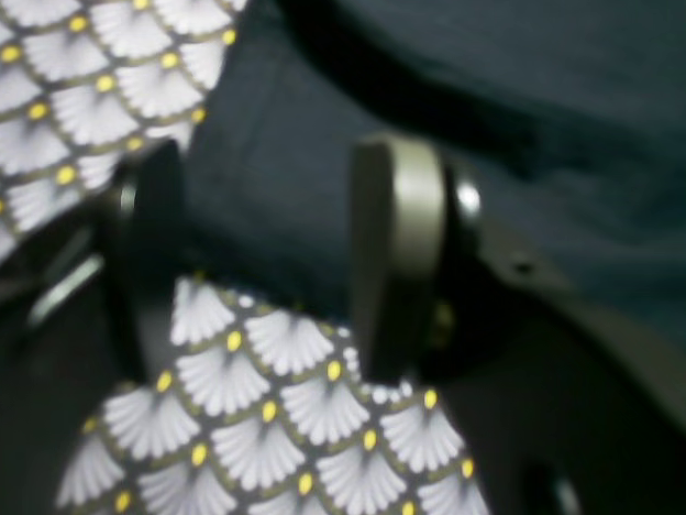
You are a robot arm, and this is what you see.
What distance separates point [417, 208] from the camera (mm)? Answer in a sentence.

It's roughly 91 millimeters from the lens.

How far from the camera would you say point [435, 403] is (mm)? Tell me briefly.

Estimated at 232 millimeters.

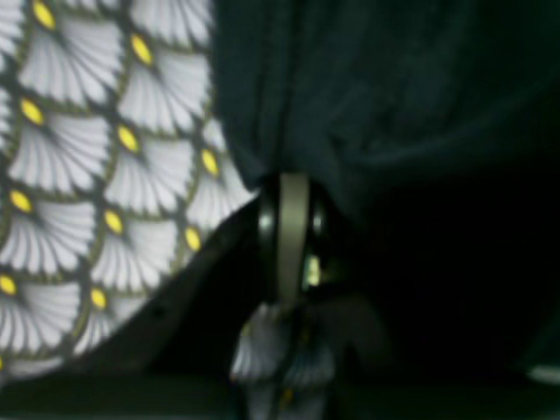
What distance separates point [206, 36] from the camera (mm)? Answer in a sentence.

It's roughly 91 millimeters from the lens.

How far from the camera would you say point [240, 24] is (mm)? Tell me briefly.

Estimated at 88 millimeters.

